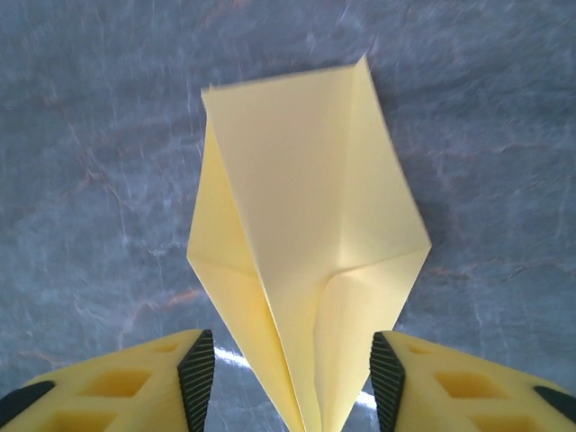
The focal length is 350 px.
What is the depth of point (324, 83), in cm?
16.6
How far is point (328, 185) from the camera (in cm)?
16.5
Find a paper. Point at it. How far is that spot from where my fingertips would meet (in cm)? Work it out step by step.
Where the fingertips would meet: at (293, 345), depth ≈ 9.3 cm
Paper: at (309, 247), depth ≈ 15.9 cm
Forward = object depth - fingertip depth = 15.9 - 9.3 = 6.6 cm
Right of the fingertips ≈ 0.7 cm
Down from the fingertips ≈ -2.0 cm
Straight-line distance = √(forward² + right² + down²) = √(6.6² + 0.7² + (-2.0)²) = 6.9 cm
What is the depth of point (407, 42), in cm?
17.0
